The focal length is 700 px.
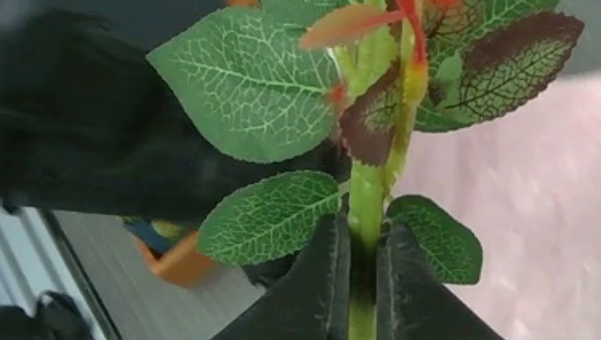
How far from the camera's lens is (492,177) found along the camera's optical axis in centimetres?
51.6

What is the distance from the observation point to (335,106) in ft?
0.43

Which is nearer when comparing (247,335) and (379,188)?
(247,335)

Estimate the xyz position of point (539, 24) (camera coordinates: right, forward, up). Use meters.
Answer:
(0.039, 0.109, 0.024)

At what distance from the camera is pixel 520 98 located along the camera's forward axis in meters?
0.12

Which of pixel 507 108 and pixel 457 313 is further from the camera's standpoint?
pixel 507 108

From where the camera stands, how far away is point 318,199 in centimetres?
14.0

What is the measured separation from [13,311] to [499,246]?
0.36 meters

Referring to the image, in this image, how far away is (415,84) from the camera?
0.353ft

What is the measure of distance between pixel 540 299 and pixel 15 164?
0.36 meters

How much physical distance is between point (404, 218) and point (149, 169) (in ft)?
0.55

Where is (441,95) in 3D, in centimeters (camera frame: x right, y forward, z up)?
(2.4, 11.6, 1.3)

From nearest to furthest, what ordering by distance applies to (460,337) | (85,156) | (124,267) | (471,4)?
1. (460,337)
2. (471,4)
3. (85,156)
4. (124,267)

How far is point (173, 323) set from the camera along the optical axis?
617 millimetres

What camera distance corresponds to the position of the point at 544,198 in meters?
0.51

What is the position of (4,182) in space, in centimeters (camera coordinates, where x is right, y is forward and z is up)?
(-10.8, 26.7, -0.4)

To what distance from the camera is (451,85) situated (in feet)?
0.38

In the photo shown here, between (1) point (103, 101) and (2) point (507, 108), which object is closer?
(2) point (507, 108)

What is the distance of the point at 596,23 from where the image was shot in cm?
57.0

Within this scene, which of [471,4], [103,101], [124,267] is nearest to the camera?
[471,4]

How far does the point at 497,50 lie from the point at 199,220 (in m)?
0.22

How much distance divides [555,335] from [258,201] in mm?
394

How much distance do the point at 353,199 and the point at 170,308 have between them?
1.724 ft
